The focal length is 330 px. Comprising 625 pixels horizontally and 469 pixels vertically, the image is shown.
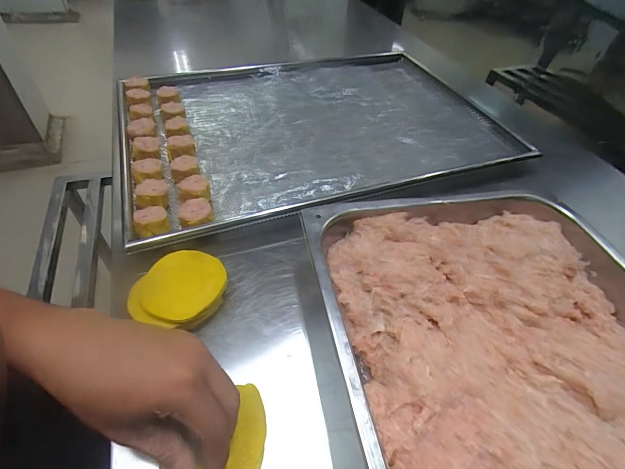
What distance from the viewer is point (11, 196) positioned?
1599 millimetres

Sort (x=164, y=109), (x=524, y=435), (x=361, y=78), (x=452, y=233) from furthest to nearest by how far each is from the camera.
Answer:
(x=361, y=78), (x=164, y=109), (x=452, y=233), (x=524, y=435)

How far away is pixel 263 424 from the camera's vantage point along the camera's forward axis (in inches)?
10.83

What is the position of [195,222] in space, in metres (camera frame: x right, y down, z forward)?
(-0.134, -0.014, 0.386)

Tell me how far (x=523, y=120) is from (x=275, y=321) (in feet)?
5.81

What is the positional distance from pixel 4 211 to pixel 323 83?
1765 mm

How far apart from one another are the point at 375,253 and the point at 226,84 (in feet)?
1.70

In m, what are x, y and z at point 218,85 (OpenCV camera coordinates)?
(-0.187, -0.296, 0.665)

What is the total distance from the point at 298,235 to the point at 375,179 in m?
0.14

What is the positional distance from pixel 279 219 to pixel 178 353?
0.23 meters

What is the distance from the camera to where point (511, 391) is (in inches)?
10.50

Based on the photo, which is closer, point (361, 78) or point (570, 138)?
point (361, 78)

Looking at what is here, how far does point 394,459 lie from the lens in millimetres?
242

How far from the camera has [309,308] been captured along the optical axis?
1.156 feet

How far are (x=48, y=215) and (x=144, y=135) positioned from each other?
5.213ft

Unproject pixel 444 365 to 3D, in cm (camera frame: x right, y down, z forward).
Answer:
(11.0, 10.9, 27.9)

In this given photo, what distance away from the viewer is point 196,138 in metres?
0.54

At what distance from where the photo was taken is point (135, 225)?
1.235ft

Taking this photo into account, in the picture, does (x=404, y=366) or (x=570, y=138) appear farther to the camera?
(x=570, y=138)

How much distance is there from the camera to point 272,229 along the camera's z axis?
425mm

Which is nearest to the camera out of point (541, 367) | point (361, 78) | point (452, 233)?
point (541, 367)

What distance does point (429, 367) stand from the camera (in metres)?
0.27

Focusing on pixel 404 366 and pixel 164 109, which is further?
pixel 164 109
